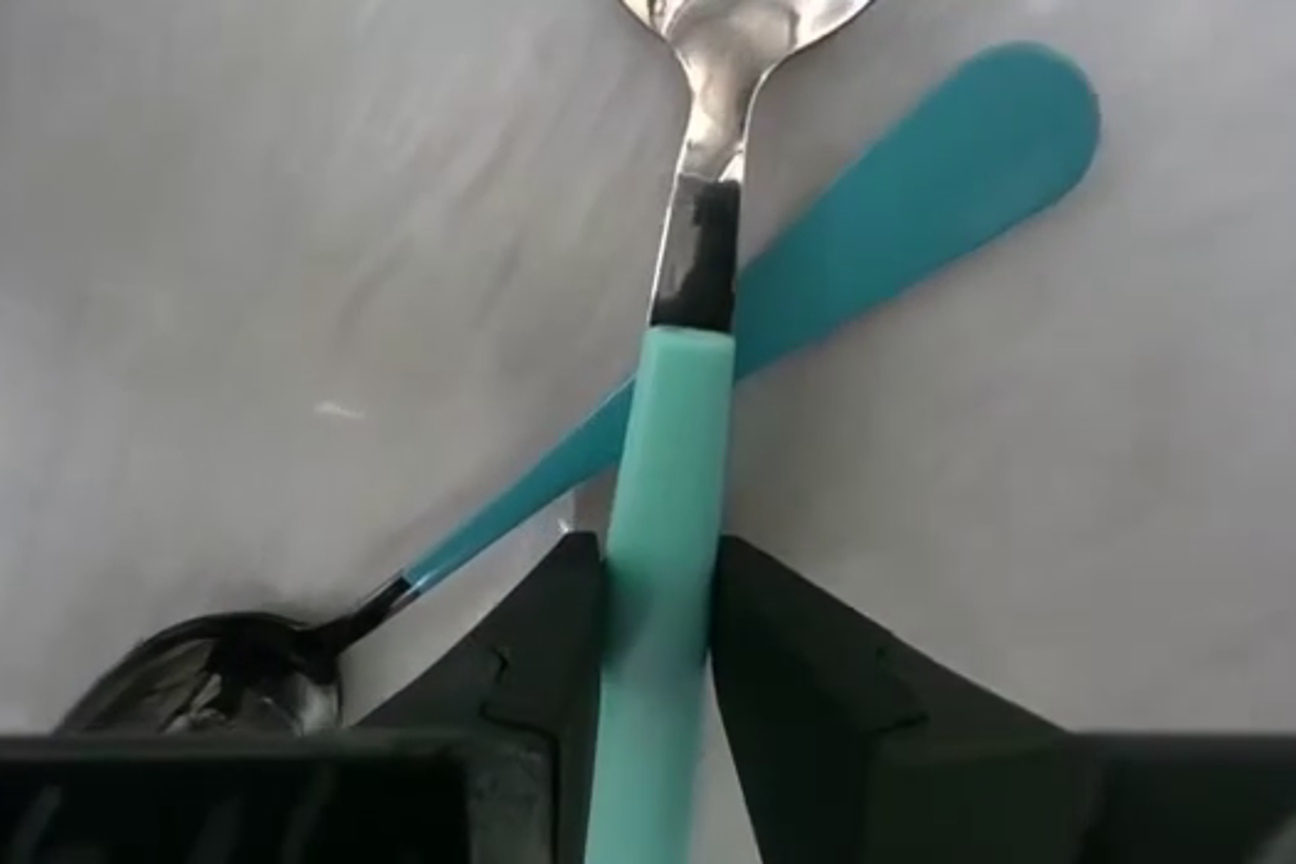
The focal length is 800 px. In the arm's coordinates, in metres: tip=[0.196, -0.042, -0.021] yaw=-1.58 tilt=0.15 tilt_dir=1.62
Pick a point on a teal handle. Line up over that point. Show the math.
Teal handle: pixel (665, 556)
Going straight down, the gripper lands at: (658, 566)
Error right in the image ≈ 0.002 m
Error up in the image ≈ 0.010 m
Image right, in the arm's axes = (cos(yaw), sin(yaw)) = (cos(-1.58), sin(-1.58)) = (-0.009, -1.000)
Image up, in the arm's axes = (-sin(yaw), cos(yaw)) = (1.000, -0.009)
Move = error right × image right + error up × image up = 0.002 × (-0.009, -1.000) + 0.010 × (1.000, -0.009) = (0.010, -0.002) m
Goal = tip + move = (0.196, -0.042) + (0.010, -0.002) = (0.206, -0.044) m
Distance to move = √(0.010² + (-0.002)²) = 0.010 m
Lined up already (within 0.02 m)? 0.010 < 0.02, so yes
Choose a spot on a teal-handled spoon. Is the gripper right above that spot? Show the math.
Teal-handled spoon: pixel (675, 445)
Going straight down, the gripper lands at: (658, 566)
Error right in the image ≈ 0.002 m
Error up in the image ≈ 0.022 m
Image right, in the arm's axes = (cos(yaw), sin(yaw)) = (cos(-1.58), sin(-1.58)) = (-0.009, -1.000)
Image up, in the arm's axes = (-sin(yaw), cos(yaw)) = (1.000, -0.009)
Move = error right × image right + error up × image up = 0.002 × (-0.009, -1.000) + 0.022 × (1.000, -0.009) = (0.022, -0.002) m
Goal = tip + move = (0.196, -0.042) + (0.022, -0.002) = (0.218, -0.044) m
Distance to move = √(0.022² + (-0.002)²) = 0.022 m
Lined up (within 0.02 m)? 0.022 ≥ 0.02, so no
